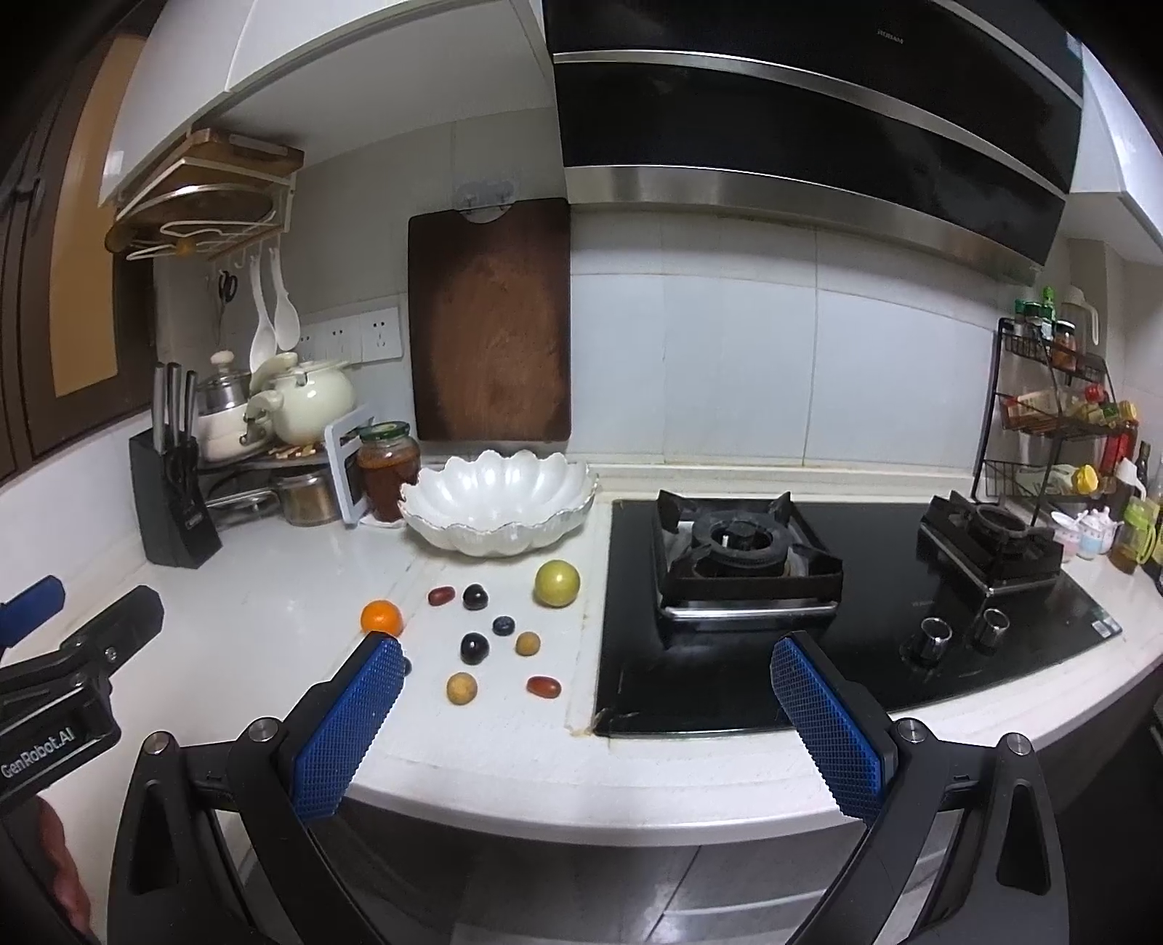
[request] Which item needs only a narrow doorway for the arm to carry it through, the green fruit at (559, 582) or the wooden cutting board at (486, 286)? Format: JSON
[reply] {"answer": "the green fruit"}
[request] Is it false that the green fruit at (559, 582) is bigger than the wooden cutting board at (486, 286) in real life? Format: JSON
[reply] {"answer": "yes"}
